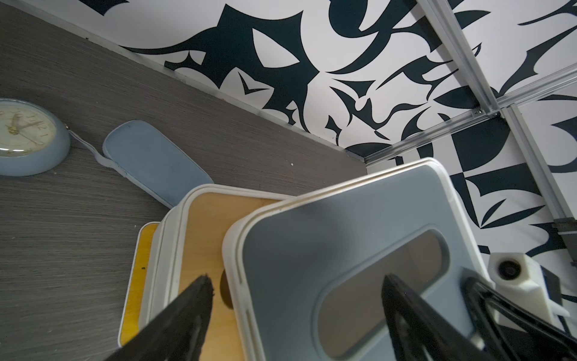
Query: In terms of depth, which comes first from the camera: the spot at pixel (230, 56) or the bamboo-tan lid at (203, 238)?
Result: bamboo-tan lid at (203, 238)
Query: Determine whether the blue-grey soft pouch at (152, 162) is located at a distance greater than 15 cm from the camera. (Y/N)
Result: Y
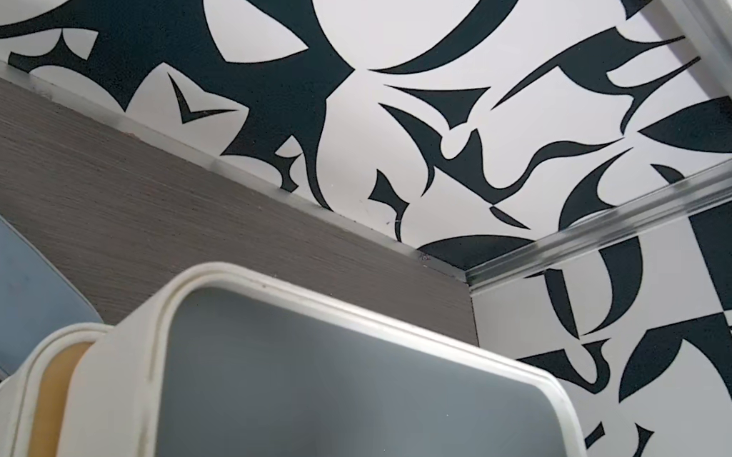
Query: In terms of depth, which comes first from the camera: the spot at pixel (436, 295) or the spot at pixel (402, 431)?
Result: spot at pixel (402, 431)
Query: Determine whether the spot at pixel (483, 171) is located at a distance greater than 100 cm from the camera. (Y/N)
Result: N
